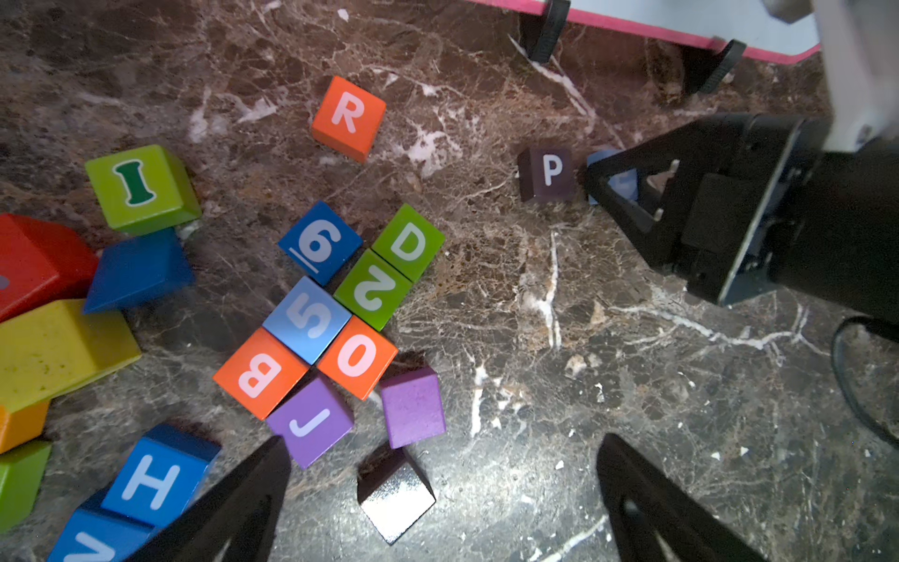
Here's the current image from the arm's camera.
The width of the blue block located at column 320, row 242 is 29 millimetres.
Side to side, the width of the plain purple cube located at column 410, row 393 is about 30 millimetres.
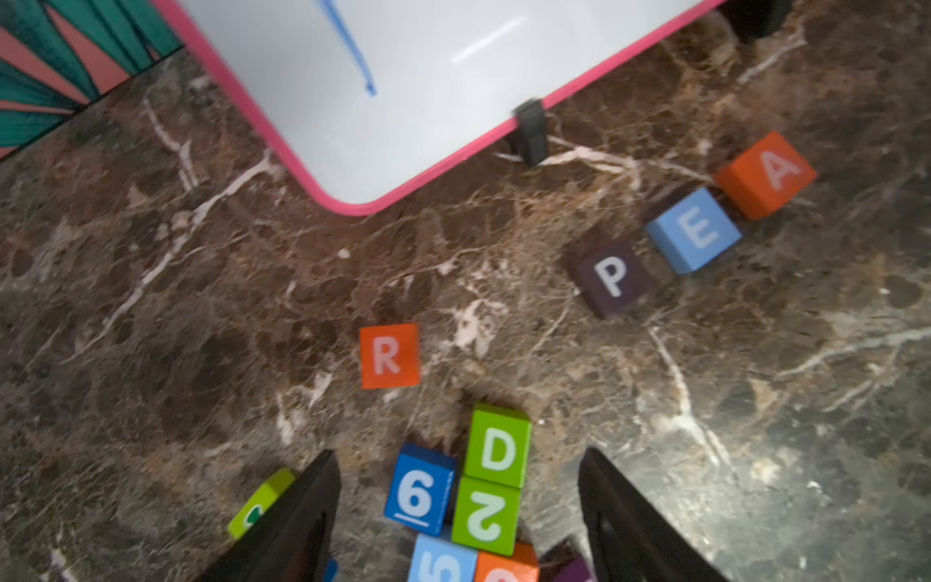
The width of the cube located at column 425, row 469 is 29 millimetres.
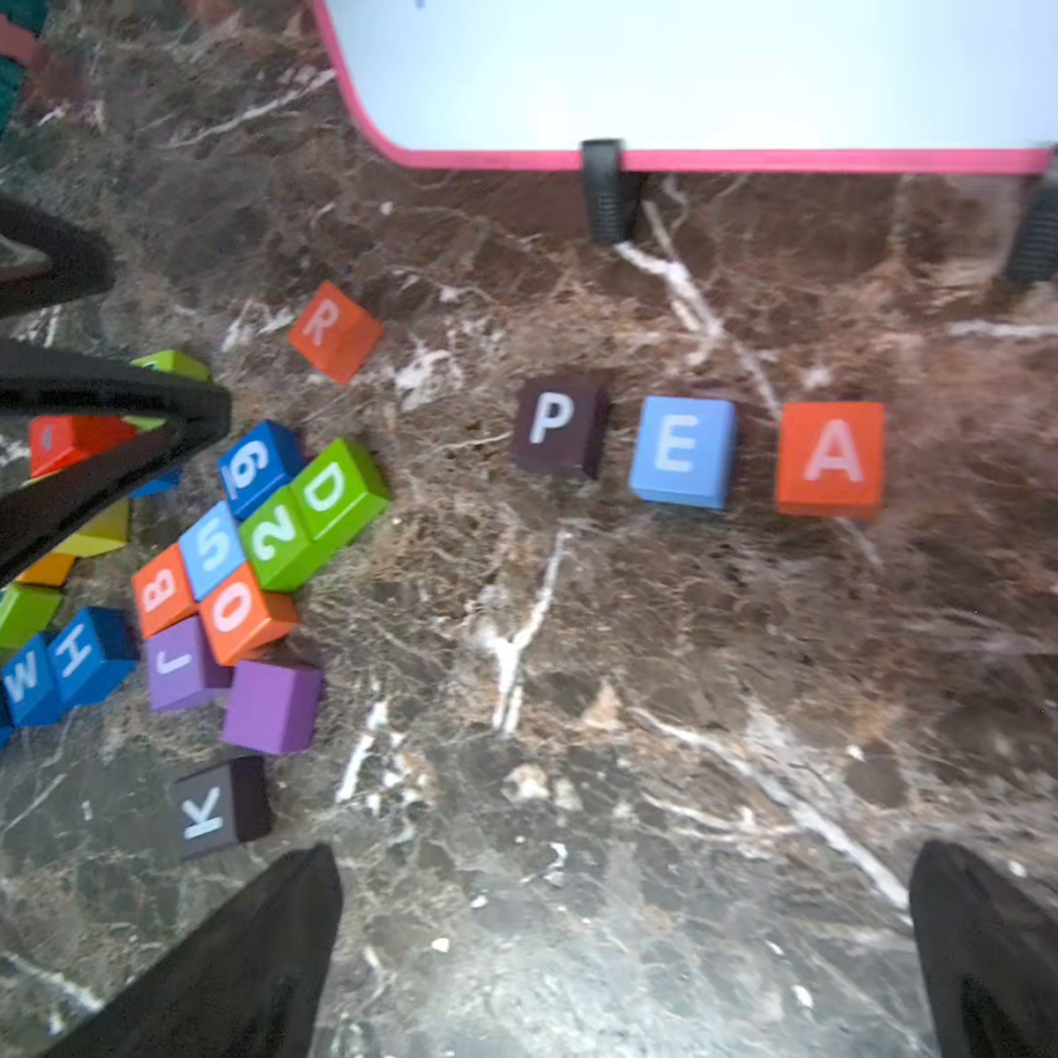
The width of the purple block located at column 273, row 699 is 34 millimetres.
